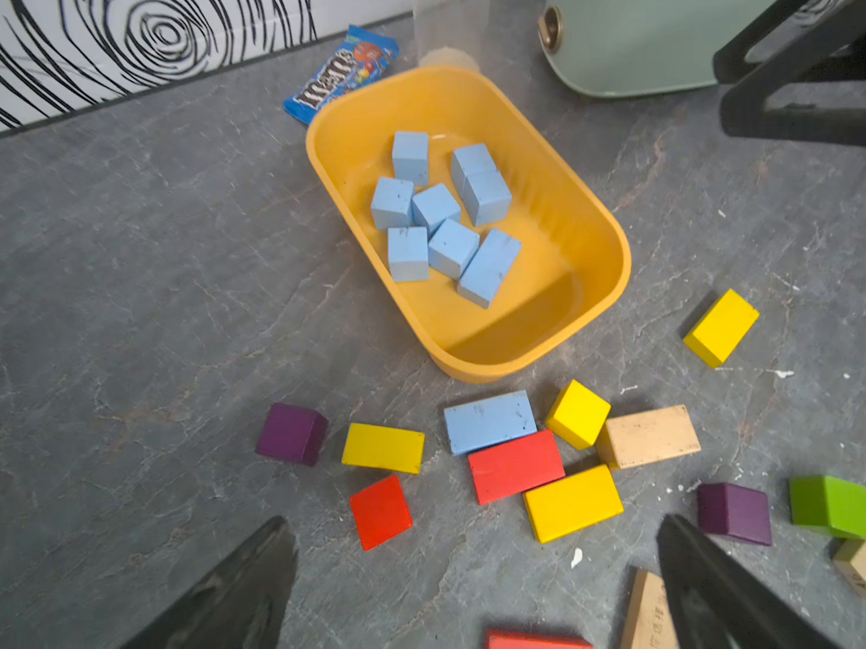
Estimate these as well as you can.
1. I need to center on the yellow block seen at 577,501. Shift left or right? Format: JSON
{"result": "right"}
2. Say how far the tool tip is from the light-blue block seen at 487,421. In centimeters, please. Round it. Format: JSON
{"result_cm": 17}
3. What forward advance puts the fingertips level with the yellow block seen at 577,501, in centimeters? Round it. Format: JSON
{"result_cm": 11}
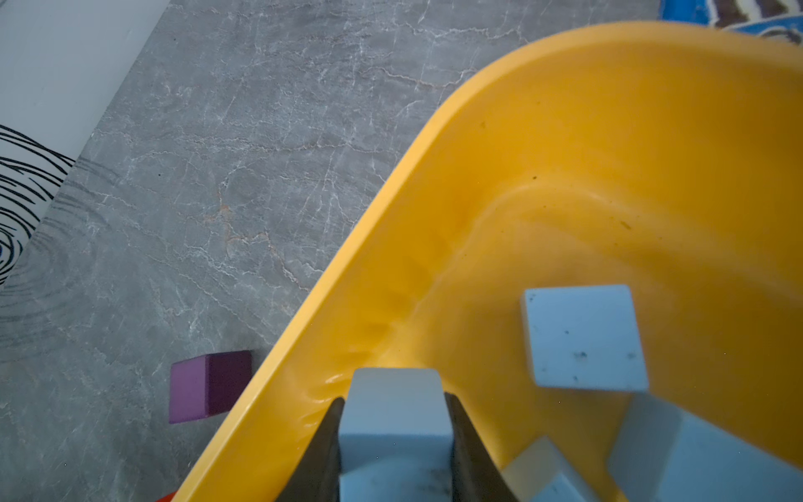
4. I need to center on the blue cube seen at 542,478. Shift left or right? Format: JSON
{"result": "right"}
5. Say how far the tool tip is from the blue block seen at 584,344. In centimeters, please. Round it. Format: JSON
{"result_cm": 6}
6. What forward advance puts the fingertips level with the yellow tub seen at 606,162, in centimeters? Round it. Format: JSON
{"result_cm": 5}
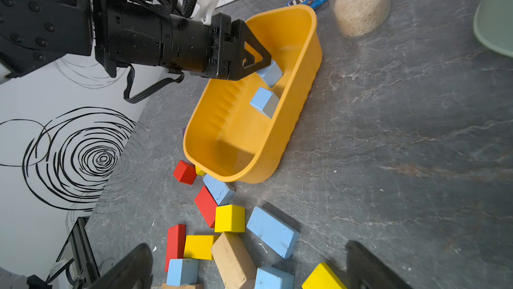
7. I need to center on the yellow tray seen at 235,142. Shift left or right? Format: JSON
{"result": "left"}
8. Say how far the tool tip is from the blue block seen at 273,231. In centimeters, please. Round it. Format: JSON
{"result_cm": 15}
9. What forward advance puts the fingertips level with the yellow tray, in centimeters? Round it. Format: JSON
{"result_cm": 24}
